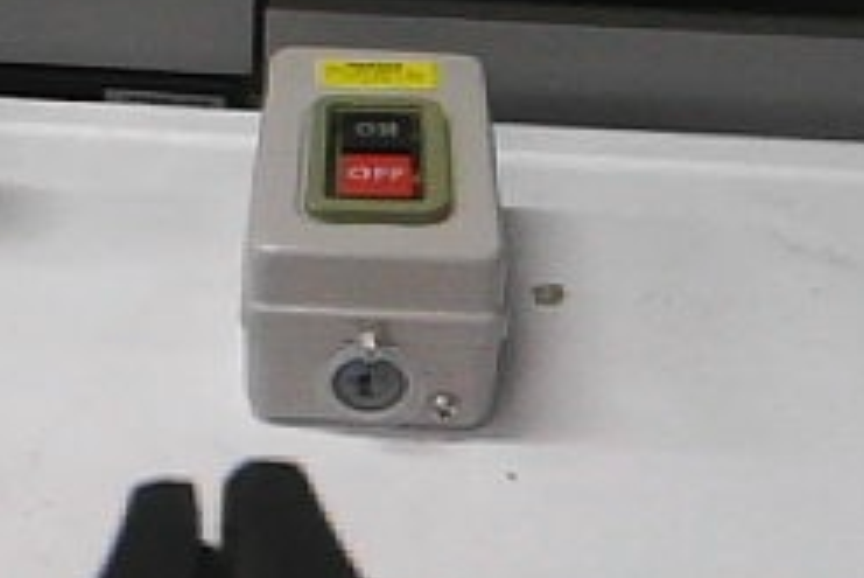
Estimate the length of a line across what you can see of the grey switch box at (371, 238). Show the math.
True span ≈ 5.6 cm
Edges: (246, 238), (501, 238)
Apparent span = 501 − 246 = 255 px
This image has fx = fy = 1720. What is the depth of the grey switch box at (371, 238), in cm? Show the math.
Distance from the camera = focal length × true span / apparent span = 1720 × 5.6 / 255 = 37.8 cm
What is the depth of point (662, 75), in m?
0.517
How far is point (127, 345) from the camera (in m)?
0.425
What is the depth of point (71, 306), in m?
0.439
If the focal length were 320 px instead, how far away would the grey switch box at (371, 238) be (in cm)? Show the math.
Distance from the camera = focal length × true span / apparent span = 320 × 5.6 / 255 = 7.0 cm
